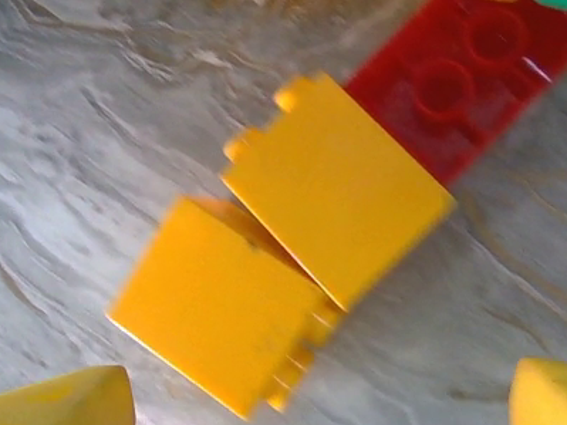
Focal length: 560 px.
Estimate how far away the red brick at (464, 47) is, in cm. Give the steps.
Real size ≈ 3.1 cm
Opposite edges: (422, 6), (525, 108)
Size in the image = √((525 − 422)² + (108 − 6)²) = 145 px
Distance = focal length × real size ÷ size in the image = 560 × 3.1 ÷ 145 = 12.0 cm
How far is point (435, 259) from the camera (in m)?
0.140
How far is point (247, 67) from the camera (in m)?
0.152
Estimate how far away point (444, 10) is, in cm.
12.2
